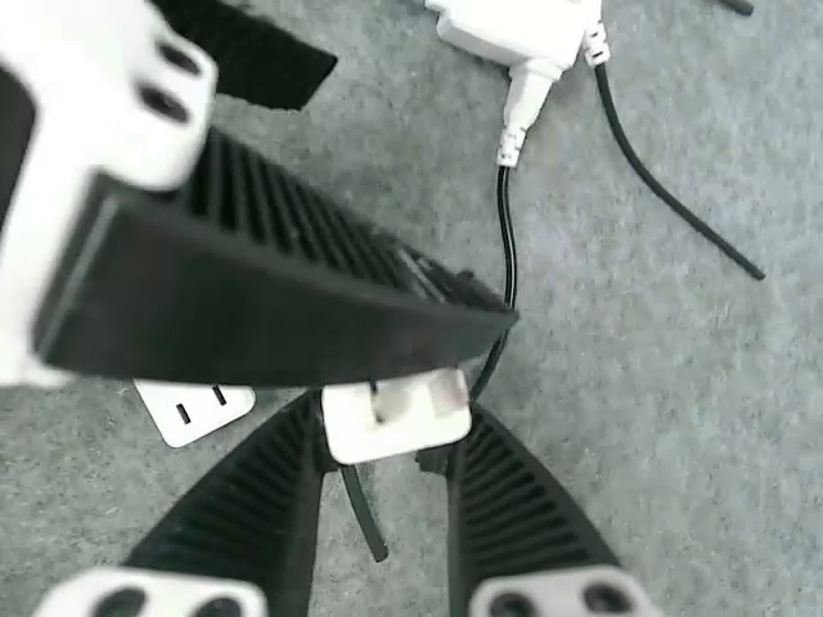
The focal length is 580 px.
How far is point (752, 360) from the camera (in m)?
0.276
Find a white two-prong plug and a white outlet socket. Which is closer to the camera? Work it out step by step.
White two-prong plug: at (386, 414), depth ≈ 10.7 cm
White outlet socket: at (192, 411), depth ≈ 18.4 cm
Depths: 10.7 < 18.4
Closer: white two-prong plug
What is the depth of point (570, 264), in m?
0.246
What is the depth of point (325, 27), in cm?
21.2
